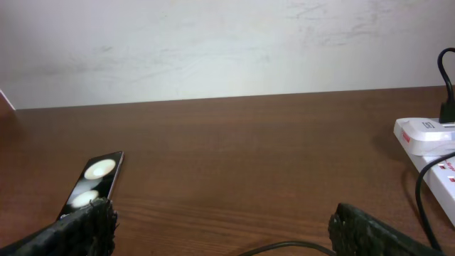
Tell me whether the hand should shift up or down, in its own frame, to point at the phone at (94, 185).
Down.
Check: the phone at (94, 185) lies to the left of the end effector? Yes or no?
Yes.
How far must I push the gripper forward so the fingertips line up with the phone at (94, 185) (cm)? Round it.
24 centimetres.
